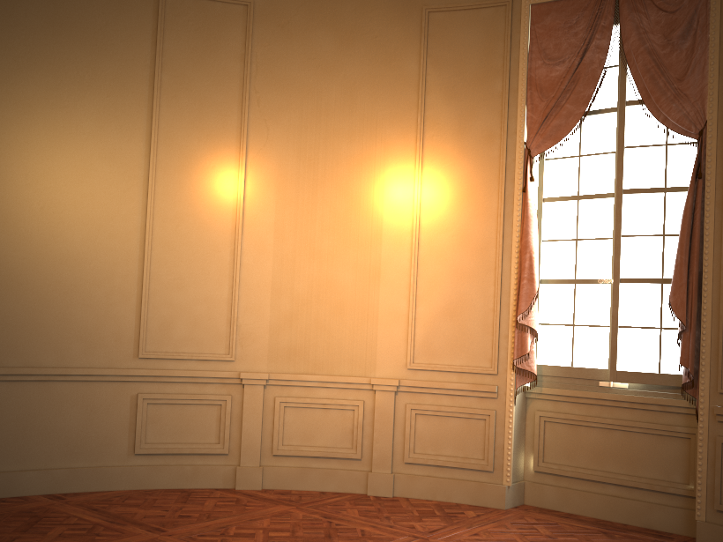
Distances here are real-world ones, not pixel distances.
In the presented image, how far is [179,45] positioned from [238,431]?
2.98m

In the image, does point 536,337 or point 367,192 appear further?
point 367,192

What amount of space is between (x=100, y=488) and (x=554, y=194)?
3975 millimetres

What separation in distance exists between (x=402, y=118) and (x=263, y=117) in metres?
1.09

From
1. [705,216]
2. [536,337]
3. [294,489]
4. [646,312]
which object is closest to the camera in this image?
[705,216]

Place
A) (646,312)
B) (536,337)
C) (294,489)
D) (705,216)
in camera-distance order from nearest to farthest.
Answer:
(705,216) → (646,312) → (536,337) → (294,489)

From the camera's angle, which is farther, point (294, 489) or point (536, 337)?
point (294, 489)

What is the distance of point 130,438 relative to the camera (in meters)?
5.80

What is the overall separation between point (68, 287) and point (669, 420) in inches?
169

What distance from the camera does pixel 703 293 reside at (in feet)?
15.9

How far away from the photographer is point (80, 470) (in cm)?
563

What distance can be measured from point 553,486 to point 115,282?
354 cm

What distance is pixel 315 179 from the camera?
6163 millimetres

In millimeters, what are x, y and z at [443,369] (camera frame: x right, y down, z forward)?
(621, 744, 5846)

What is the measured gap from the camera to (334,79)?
6216mm

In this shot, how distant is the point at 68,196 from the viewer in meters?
5.71

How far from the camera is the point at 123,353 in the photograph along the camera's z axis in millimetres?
5820

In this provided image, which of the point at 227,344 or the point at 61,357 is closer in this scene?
the point at 61,357

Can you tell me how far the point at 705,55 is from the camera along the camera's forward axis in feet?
16.4

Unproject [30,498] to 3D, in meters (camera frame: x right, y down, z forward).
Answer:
(-2.26, 1.56, 5.38)

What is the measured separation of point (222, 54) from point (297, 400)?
108 inches

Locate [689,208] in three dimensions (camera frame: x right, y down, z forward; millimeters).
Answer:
(2076, -396, 4886)

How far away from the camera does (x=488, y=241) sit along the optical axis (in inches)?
229
